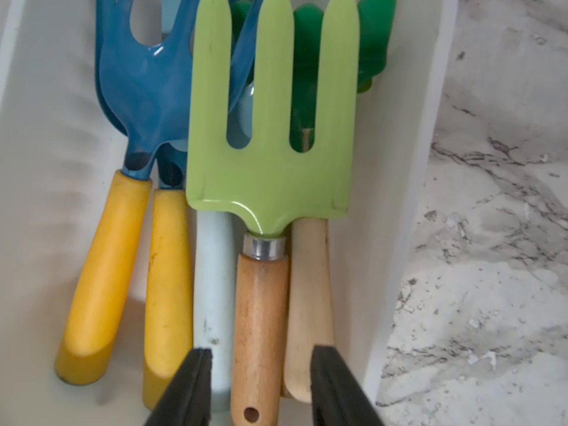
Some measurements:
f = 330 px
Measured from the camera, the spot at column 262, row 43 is 5 in away.
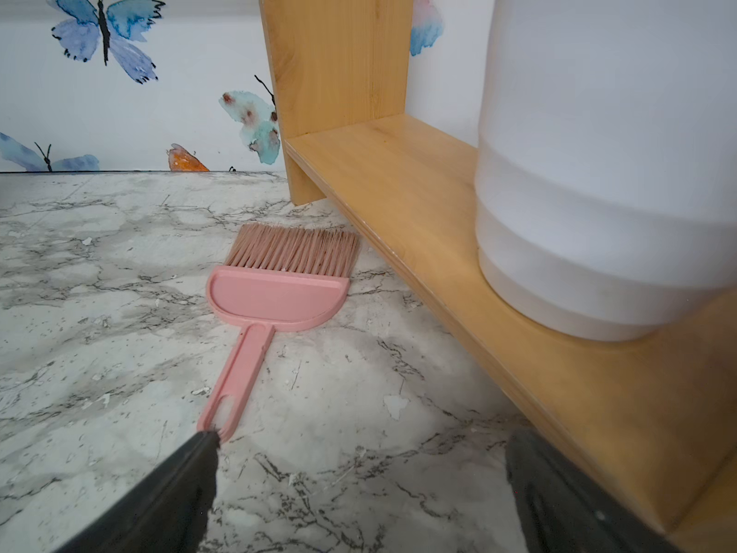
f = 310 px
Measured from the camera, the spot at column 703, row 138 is 3 in away.
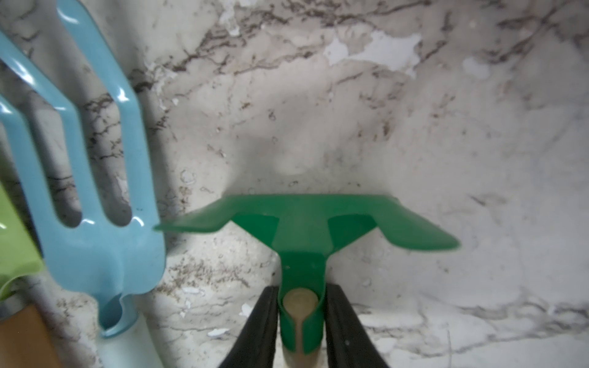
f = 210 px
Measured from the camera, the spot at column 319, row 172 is 3 in away.
